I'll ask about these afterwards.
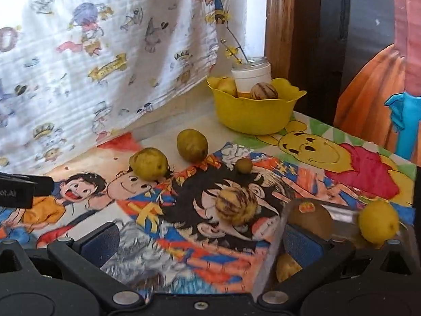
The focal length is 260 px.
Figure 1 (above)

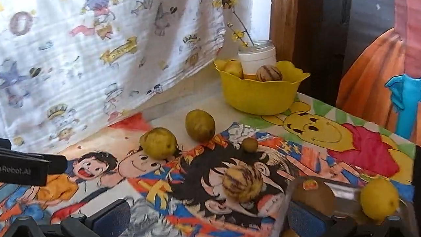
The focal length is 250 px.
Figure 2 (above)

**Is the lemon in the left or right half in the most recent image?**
right

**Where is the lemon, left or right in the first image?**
right

